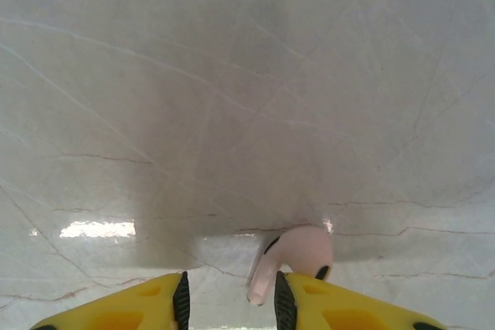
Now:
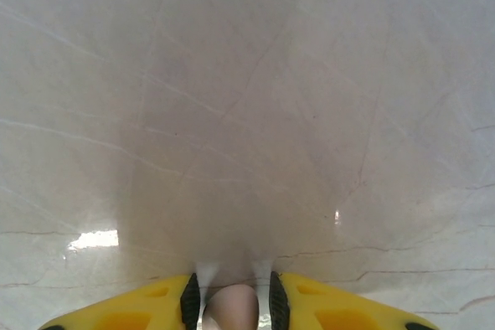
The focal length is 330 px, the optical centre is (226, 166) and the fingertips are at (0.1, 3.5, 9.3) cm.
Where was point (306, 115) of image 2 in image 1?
[375, 66]
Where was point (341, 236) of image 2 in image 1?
[390, 188]
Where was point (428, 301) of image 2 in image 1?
[460, 264]
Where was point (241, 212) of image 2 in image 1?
[303, 155]
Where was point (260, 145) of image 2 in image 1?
[331, 90]
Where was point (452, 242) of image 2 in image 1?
[489, 204]
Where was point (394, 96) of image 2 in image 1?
[454, 57]
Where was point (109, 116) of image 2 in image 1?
[200, 50]
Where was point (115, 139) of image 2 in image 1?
[201, 72]
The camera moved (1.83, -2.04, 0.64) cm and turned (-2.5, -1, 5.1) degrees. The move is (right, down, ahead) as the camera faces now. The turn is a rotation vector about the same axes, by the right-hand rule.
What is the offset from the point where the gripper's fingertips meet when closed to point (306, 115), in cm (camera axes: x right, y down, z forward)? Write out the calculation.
In image 1: (375, 66)
Lens distortion: small
Corrected for the turn = (375, 66) rotated by (2.5, 1, -5.1) degrees = (374, 36)
Shift in y = 36 − 115 = -79 px
Pixels from centre = 36 − 166 = -130 px
Depth = (focal length × move down − pixels from centre × move ahead) / shift = (330 × (-2.04) − (-130) × 0.64) / (-79) = (-673.2 − (-83.2)) / (-79) = -590 / (-79) = 7.5 cm
Right of the camera = (x − centre x) × depth / focal length = (306 − 226) × 7.5 / 330 = 1.8 cm
Down from the camera = (y − centre y) × depth / focal length = (115 − 166) × 7.5 / 330 = -1.2 cm
From the fingertips = (right, down, depth) − fingertips = (1.8, -1.2, 7.5) − (0.1, 3.5, 9.3) = (1.7, -4.7, -1.8) cm
Is that point where the fingertips would close? no
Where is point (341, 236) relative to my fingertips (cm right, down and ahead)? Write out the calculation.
In image 1: (390, 188)
Lens distortion: small
Corrected for the turn = (390, 188) rotated by (2.5, 1, -5.1) degrees = (398, 159)
Shift in y = 159 − 236 = -77 px
Pixels from centre = 159 − 166 = -7 px
Depth = (focal length × move down − pixels from centre × move ahead) / shift = (330 × (-2.04) − (-7) × 0.64) / (-77) = (-673.2 − (-4.48)) / (-77) = -668.72 / (-77) = 8.7 cm
Right of the camera = (x − centre x) × depth / focal length = (341 − 226) × 8.7 / 330 = 3.0 cm
Down from the camera = (y − centre y) × depth / focal length = (236 − 166) × 8.7 / 330 = 1.8 cm
From the fingertips = (right, down, depth) − fingertips = (3.0, 1.8, 8.7) − (0.1, 3.5, 9.3) = (2.9, -1.7, -0.6) cm
Is that point where the fingertips would close? maybe
